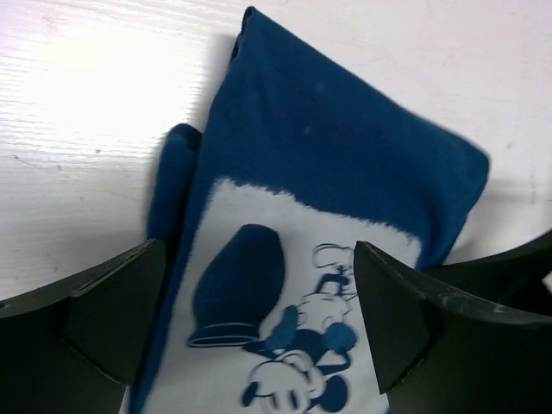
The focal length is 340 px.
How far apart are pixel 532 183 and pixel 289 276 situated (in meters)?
0.292

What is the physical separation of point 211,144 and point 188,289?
8.0cm

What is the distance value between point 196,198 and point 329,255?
9.5 centimetres

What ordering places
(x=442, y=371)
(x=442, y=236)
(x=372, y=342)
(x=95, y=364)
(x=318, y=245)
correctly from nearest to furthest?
(x=442, y=371), (x=95, y=364), (x=372, y=342), (x=318, y=245), (x=442, y=236)

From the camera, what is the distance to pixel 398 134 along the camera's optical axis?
0.738 feet

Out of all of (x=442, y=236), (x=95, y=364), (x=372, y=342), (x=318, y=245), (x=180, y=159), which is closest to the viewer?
(x=95, y=364)

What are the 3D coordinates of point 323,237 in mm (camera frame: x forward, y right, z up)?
(217, 34, -18)

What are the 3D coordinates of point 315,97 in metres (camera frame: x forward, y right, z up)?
(0.200, 0.027, 0.067)

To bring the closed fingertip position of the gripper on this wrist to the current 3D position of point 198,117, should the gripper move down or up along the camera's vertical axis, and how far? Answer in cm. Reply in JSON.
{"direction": "up", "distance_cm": 7.1}

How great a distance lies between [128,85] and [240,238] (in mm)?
103

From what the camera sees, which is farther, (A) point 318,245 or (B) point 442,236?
(B) point 442,236

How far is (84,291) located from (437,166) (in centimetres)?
23.6

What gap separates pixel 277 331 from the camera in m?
0.215

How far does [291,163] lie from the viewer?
7.83 inches

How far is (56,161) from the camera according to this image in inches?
6.87

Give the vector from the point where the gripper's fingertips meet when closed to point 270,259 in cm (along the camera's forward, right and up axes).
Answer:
(5.3, 0.6, -1.2)

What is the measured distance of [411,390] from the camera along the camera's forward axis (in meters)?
0.087

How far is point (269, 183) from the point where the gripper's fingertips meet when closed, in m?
0.056

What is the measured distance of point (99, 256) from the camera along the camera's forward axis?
189mm

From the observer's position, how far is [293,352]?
222 mm

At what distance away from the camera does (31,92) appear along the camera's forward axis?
0.545 ft

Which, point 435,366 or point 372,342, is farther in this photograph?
point 372,342

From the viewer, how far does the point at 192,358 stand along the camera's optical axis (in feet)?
0.639

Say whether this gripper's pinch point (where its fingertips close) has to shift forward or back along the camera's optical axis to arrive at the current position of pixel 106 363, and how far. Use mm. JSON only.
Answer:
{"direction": "back", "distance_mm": 50}

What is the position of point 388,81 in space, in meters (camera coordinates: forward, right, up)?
(0.249, 0.088, 0.095)

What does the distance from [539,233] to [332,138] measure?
0.974 feet

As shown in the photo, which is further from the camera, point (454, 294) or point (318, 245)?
point (318, 245)
